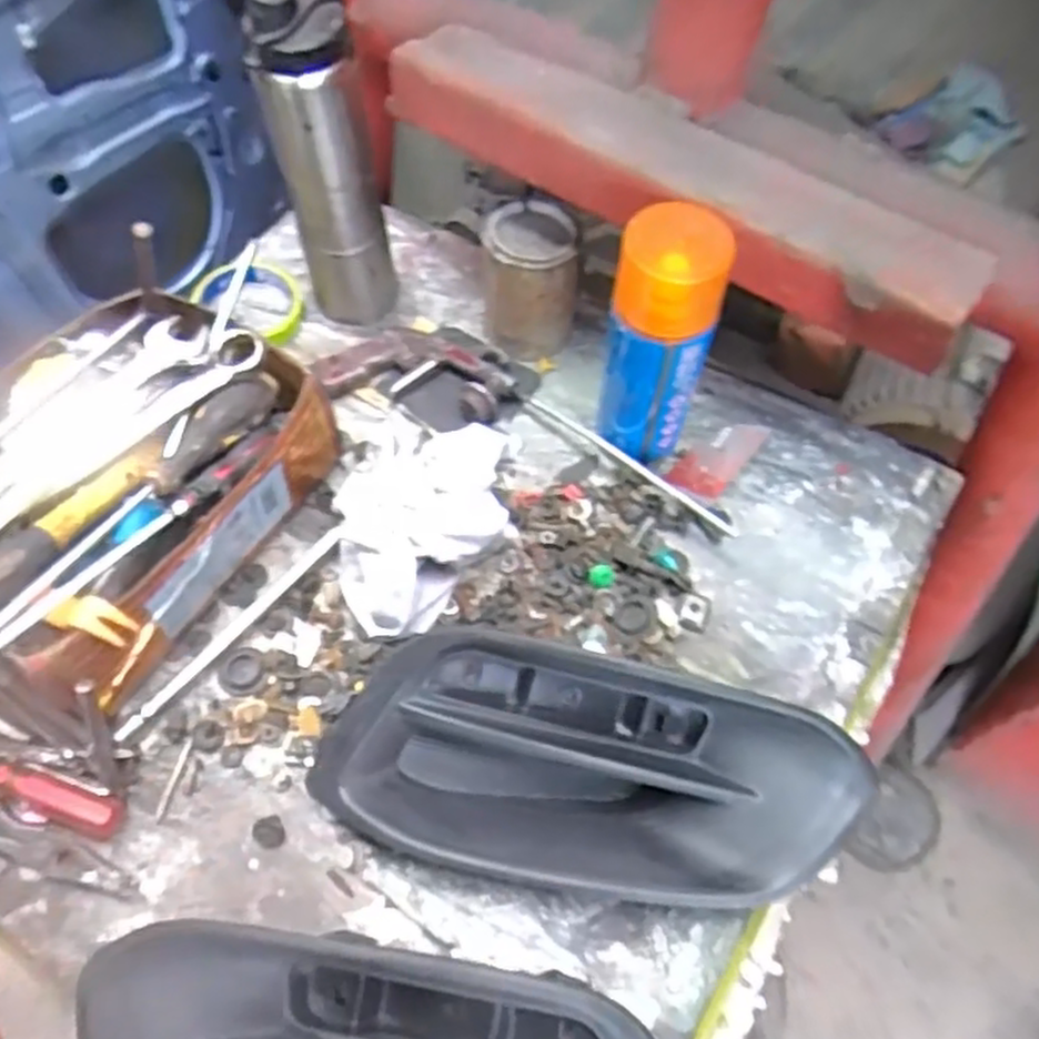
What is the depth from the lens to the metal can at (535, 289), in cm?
68.4
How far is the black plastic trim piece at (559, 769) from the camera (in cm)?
49.9
